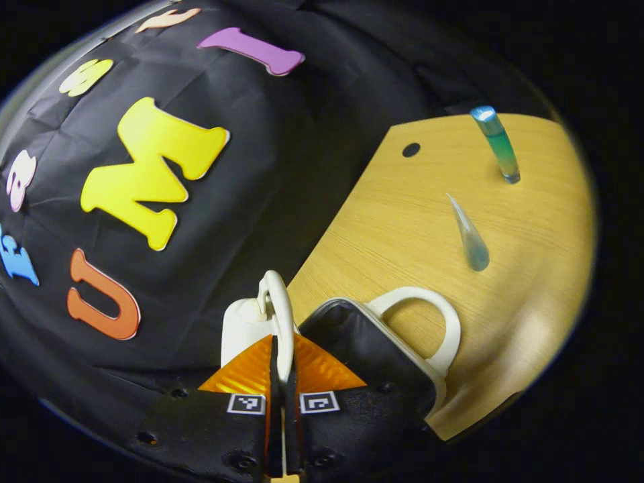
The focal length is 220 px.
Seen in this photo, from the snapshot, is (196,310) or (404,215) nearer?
(404,215)

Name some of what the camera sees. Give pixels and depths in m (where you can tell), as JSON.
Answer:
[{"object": "blue-green bottle", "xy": [498, 143]}, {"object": "pale blue tube", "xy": [467, 234]}, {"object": "wooden table", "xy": [393, 228], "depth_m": 0.404}, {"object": "small white suitcase", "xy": [245, 329]}]

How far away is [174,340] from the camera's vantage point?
18.04 inches

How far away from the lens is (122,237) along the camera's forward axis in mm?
345

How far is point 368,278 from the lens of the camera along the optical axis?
0.387 meters

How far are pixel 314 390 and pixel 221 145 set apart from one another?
1.625 feet

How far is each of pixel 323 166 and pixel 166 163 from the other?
37.4 centimetres

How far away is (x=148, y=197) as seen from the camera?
13.89 inches

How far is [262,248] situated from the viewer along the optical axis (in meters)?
0.500

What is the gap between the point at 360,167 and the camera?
1.825 ft

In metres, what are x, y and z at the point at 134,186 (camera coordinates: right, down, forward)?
(-0.410, -0.149, 0.329)

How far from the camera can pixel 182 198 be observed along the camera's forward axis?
389 mm

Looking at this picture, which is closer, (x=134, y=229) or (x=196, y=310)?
(x=134, y=229)

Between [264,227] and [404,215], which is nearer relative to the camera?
[404,215]

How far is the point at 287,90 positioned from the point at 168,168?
0.358 metres

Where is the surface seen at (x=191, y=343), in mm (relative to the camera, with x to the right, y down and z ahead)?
(-373, 349, 484)

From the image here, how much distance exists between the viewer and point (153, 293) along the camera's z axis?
1.343ft

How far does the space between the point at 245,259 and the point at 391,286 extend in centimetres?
33.8
